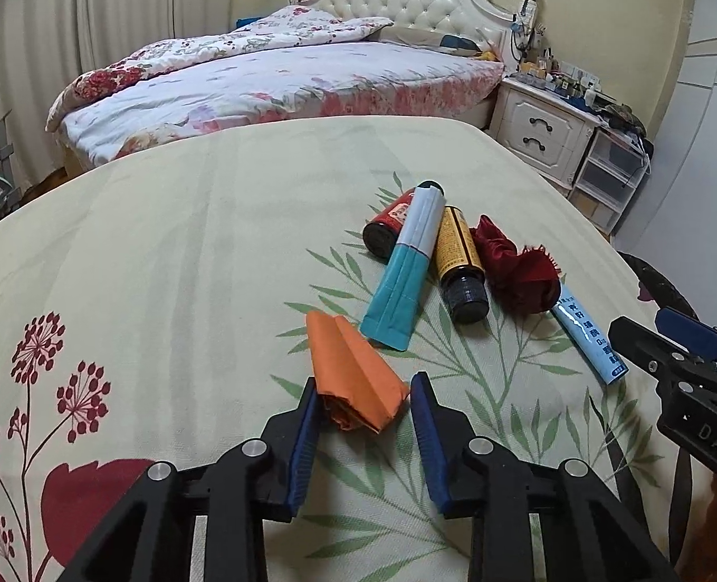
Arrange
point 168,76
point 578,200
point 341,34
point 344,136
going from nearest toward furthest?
point 344,136
point 168,76
point 341,34
point 578,200

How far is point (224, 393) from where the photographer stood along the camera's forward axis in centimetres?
12.2

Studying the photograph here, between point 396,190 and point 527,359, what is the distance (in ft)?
0.495

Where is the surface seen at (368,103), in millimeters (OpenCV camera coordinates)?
(20, -423, 642)

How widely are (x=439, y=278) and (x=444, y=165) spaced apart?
0.153m

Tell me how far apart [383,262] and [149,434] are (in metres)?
0.147

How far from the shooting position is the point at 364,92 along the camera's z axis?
616mm

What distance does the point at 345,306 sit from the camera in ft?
0.513

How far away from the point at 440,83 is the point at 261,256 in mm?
973

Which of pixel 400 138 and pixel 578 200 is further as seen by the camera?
pixel 578 200

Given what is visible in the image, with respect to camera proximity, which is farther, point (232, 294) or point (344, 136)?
point (344, 136)

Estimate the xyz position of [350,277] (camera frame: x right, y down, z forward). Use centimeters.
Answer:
(-0.4, -0.7, 17.0)

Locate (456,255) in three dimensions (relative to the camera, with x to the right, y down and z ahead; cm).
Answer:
(4.8, -1.8, 15.6)

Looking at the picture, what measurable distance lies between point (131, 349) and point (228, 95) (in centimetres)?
48.1

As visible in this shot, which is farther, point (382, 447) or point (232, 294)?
point (232, 294)

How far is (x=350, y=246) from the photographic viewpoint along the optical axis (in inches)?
7.29

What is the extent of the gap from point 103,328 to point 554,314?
0.254 metres

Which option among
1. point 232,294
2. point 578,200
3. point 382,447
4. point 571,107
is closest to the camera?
point 382,447

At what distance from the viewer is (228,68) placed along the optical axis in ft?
2.200

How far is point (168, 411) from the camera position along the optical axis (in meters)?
0.113

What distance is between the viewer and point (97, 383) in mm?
115

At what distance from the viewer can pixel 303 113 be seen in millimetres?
514

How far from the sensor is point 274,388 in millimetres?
126
